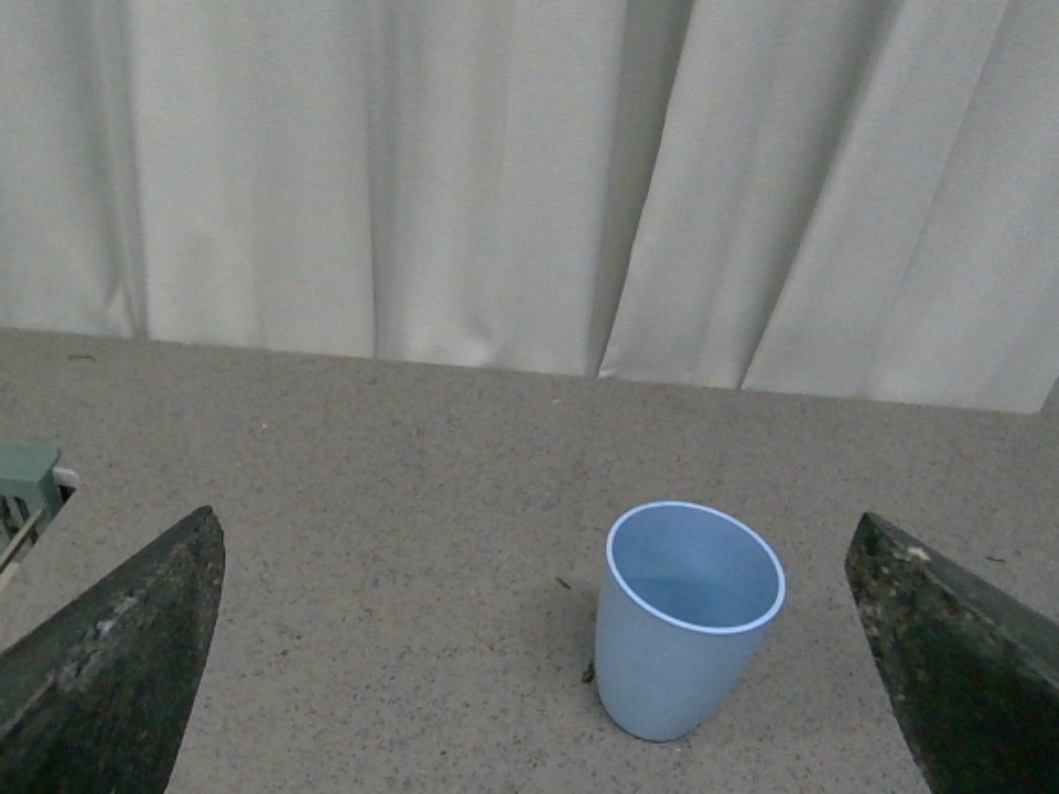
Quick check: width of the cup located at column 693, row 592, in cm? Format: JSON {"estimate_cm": 7.3}
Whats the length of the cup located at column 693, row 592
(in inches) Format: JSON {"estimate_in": 4.4}
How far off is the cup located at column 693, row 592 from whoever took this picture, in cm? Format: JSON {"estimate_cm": 38.8}
